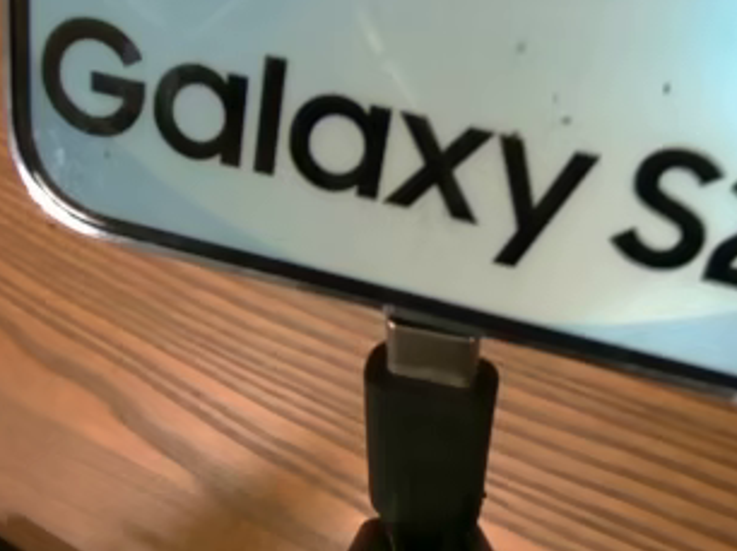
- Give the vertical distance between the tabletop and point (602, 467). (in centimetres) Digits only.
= 0.0
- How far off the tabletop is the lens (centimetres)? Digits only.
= 27.2
